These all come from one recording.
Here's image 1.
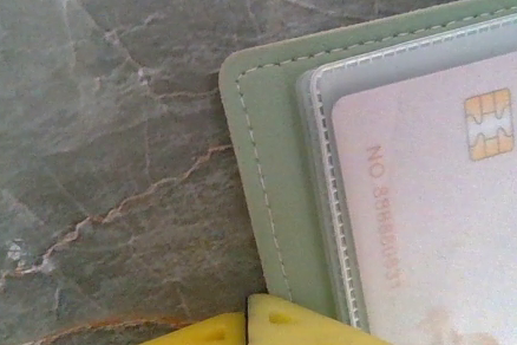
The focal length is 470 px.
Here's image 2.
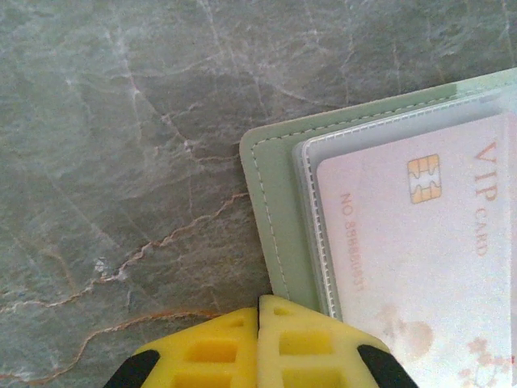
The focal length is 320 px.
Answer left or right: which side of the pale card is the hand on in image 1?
left
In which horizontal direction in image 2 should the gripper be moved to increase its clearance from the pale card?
left
